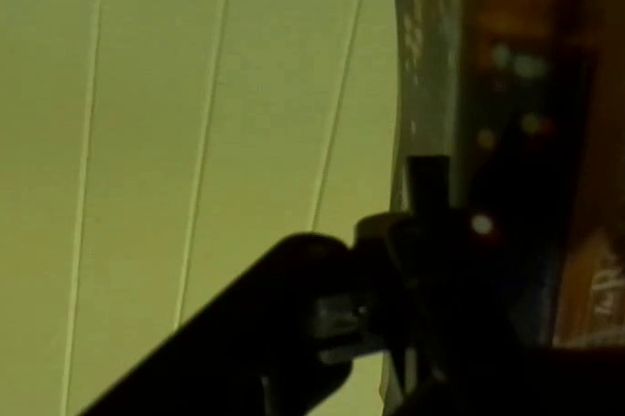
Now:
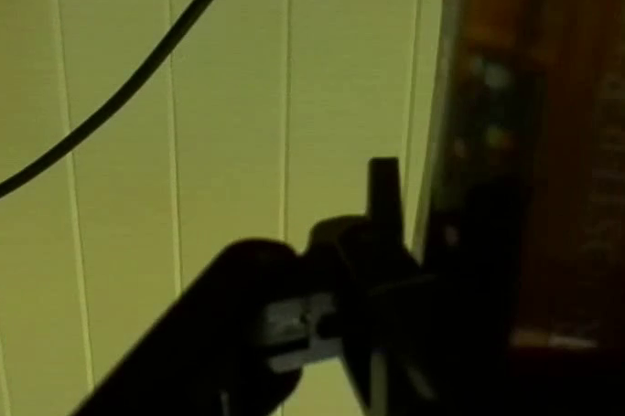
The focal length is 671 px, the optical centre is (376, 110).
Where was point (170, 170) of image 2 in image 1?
[85, 78]
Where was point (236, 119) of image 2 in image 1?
[164, 32]
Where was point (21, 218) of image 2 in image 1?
out of view
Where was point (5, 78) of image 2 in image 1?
out of view
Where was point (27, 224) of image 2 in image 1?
out of view
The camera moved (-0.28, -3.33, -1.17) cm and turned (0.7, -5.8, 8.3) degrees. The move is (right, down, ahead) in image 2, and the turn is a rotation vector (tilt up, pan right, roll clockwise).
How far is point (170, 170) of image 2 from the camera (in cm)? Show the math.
Same point in image 1: (85, 78)
Lens distortion: small
Without the rotation = (85, 78) rotated by (-0.7, 5.8, -8.3) degrees = (161, 123)
Parallax in y = 123 - 170 = -47 px
Pixels from centre = 123 - 110 = 13 px
Depth = (focal length * move down - pixels from centre * move ahead) / parallax = (671 * (-3.33) - 13 * (-1.17)) / (-47) = (-2234.43 - (-15.21)) / (-47) = -2219.22 / (-47) = 47.2 cm
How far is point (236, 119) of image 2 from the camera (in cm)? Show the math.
Same point in image 1: (164, 32)
Lens distortion: small
Without the rotation = (164, 32) rotated by (-0.7, 5.8, -8.3) degrees = (228, 68)
Parallax in y = 68 - 119 = -51 px
Pixels from centre = 68 - 110 = -42 px
Depth = (focal length * move down - pixels from centre * move ahead) / parallax = (671 * (-3.33) - (-42) * (-1.17)) / (-51) = (-2234.43 - 49.14) / (-51) = -2283.57 / (-51) = 44.8 cm
